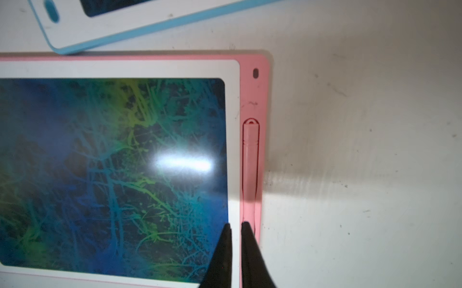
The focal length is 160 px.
To center the gripper on the pink stylus at (251, 169), go left or right?
Right.
Quick check: fingertips to the pink stylus at (251, 169), along the approach axis, how far? Roughly is fine.
3 cm.
